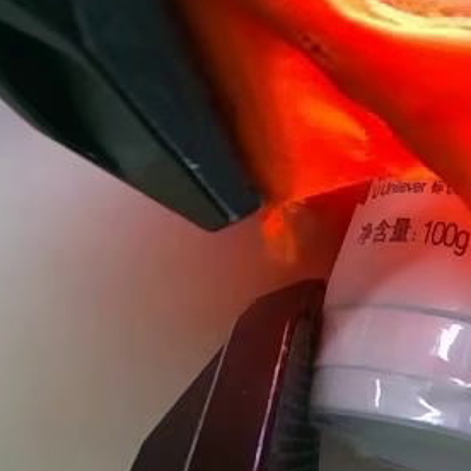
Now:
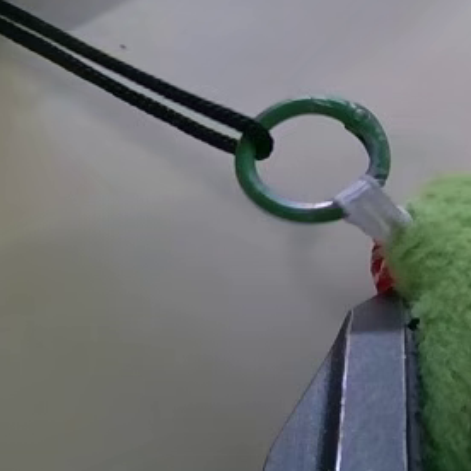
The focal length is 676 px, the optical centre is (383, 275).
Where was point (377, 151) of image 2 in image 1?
out of view
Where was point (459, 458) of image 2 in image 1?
moved
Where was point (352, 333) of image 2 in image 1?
on the gripper
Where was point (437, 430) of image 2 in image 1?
moved
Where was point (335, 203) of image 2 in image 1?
out of view
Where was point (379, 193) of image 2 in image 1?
out of view
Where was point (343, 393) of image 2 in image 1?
on the gripper
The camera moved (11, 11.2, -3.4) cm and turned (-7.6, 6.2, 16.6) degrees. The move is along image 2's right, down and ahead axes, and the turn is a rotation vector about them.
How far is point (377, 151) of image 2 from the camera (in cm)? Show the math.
Same point in image 1: out of view, so can't triangulate
Estimated depth ~ 9.4 cm
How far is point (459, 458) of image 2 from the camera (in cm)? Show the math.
Same point in image 1: it moved, so can't triangulate
Estimated depth ~ 6.9 cm
